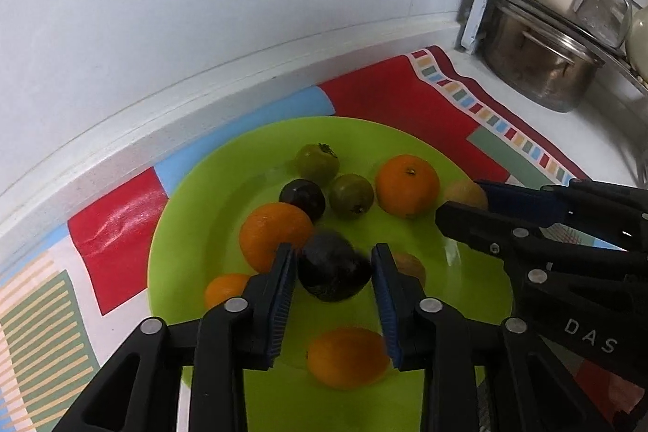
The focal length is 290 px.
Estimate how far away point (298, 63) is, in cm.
23.1
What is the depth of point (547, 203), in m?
0.113
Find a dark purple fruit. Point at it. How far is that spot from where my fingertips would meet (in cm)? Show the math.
Where the fingertips would meet: pixel (332, 253), depth: about 13.1 cm
Dark purple fruit: pixel (301, 192), depth: about 16.6 cm
Ahead = object depth - fingertip depth = 16.6 - 13.1 = 3.5 cm
Right of the fingertips: about -1.8 cm
Down from the fingertips: about -2.6 cm
Distance = sqrt(ahead^2 + right^2 + down^2) = sqrt(3.5^2 + (-1.8)^2 + (-2.6)^2) = 4.7 cm
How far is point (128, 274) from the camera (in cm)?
14.4
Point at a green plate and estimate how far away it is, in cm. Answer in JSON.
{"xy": [293, 411], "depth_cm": 10.1}
